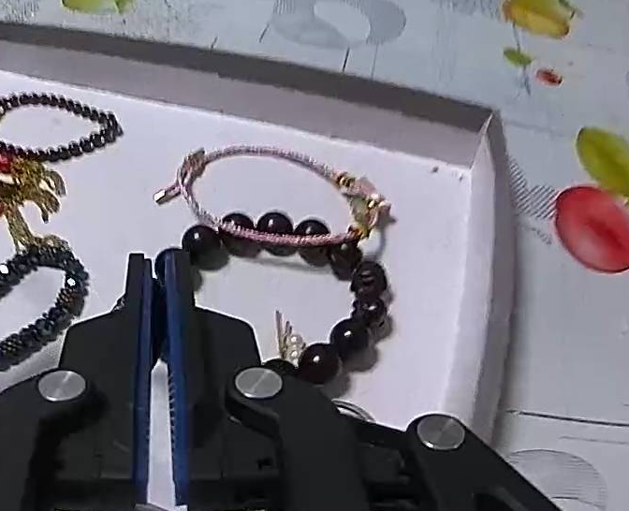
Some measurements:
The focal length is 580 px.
1. Is the separation between the surface at (65,89) and the camera under 10 cm? True or false?
false
2. Is the separation between the surface at (505,14) and the camera under 66 cm? True or false?
true
3. Is the separation between the surface at (539,324) and the camera under 30 cm? True or false?
true
4. Is the separation between the surface at (608,77) and the camera under 25 cm? True or false?
false
5. Is the separation between the surface at (375,332) and the camera under 10 cm? True or false?
false
6. Is the separation between the surface at (524,137) and the camera under 65 cm? True or false?
true
7. Depth to the surface at (328,194), please. No need to be exact. Answer in a sentence.
By my estimate, the surface at (328,194) is 25 cm from the camera.
